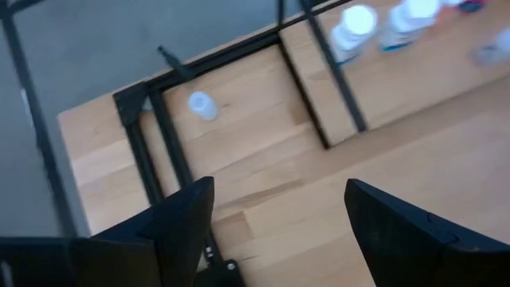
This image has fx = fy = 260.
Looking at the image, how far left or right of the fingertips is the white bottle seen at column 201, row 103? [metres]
Left by 0.096 m
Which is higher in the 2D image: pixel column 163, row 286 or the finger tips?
The finger tips
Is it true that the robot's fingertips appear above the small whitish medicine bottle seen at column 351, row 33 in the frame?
No
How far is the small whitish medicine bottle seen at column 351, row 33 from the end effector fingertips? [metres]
0.274 m
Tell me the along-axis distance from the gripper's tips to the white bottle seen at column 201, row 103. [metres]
0.291 m
